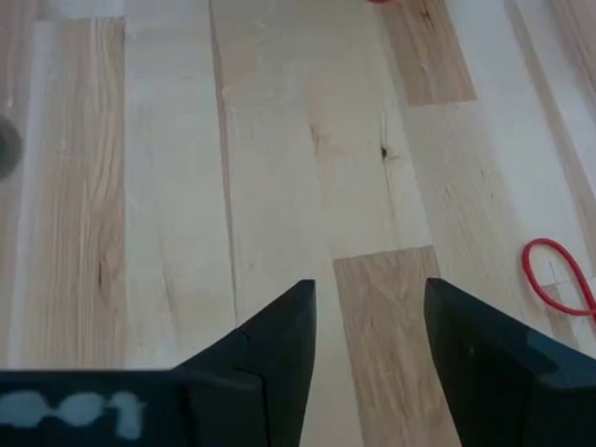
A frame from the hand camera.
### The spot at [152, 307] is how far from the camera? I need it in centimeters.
17.2 centimeters.

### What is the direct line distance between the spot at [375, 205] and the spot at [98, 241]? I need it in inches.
4.8 inches.

